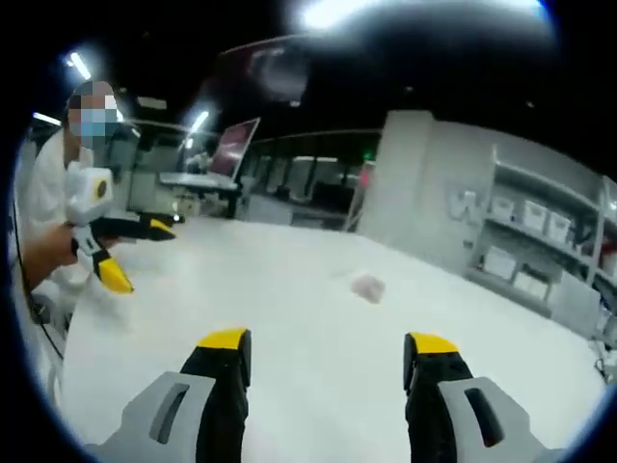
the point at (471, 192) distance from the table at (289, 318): 311.7 centimeters
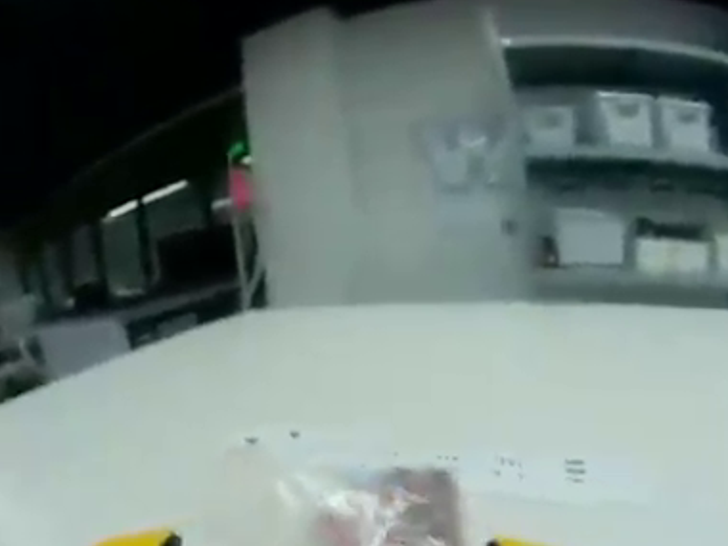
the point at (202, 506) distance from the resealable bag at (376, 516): 11.4 centimeters
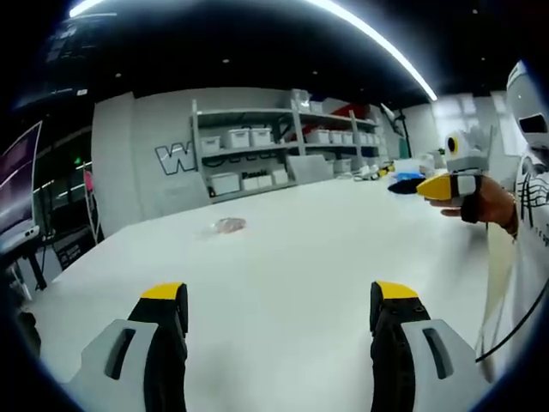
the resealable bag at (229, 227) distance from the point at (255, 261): 21.9 centimeters
